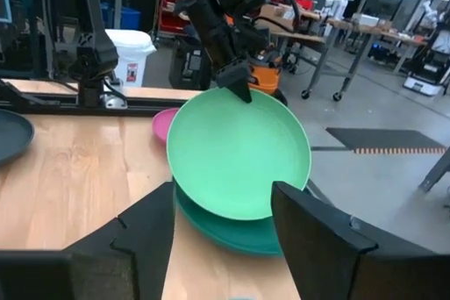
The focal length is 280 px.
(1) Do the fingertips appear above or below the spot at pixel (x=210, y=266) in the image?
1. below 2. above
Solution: 2
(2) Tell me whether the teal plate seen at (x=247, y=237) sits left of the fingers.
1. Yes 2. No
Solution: 2
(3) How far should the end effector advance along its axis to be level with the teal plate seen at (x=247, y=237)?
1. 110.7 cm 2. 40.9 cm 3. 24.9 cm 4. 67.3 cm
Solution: 3
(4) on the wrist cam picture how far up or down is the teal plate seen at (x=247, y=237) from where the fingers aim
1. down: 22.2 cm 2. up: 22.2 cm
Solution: 1
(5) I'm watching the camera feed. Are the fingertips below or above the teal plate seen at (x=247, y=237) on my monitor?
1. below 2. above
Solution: 2
